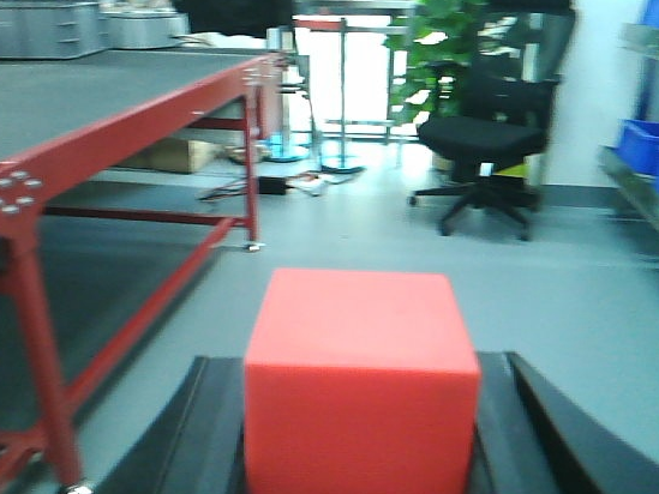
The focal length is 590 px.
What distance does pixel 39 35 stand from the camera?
228.0 cm

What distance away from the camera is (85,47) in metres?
2.421

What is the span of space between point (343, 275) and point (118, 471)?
4.8cm

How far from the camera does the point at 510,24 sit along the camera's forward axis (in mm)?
2711

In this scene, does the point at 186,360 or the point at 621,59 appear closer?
the point at 186,360

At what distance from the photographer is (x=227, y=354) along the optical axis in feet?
5.914

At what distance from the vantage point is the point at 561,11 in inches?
100.97

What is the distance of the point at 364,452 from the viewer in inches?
3.41

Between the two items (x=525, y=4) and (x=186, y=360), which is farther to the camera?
(x=525, y=4)

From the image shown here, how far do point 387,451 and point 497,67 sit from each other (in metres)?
2.942

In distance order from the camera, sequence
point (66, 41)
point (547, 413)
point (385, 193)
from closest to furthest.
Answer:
1. point (547, 413)
2. point (66, 41)
3. point (385, 193)

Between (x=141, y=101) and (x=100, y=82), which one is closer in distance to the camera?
(x=141, y=101)

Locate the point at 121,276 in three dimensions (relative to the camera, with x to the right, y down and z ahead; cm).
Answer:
(-81.2, 11.4, 235.3)

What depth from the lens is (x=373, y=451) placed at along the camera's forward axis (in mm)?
87

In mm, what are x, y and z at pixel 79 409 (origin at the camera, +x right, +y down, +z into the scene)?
(-677, 442, 1649)

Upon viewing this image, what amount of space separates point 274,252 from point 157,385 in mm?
920

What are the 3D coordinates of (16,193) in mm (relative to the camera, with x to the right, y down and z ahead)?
(-558, -96, 1077)

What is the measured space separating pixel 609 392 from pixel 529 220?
1271 millimetres

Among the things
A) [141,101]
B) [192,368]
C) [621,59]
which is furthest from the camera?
[621,59]

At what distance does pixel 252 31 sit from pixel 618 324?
72.27 inches

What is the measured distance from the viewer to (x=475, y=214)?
9.391ft

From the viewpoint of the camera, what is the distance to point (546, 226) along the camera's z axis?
2.705m

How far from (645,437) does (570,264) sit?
97.6cm
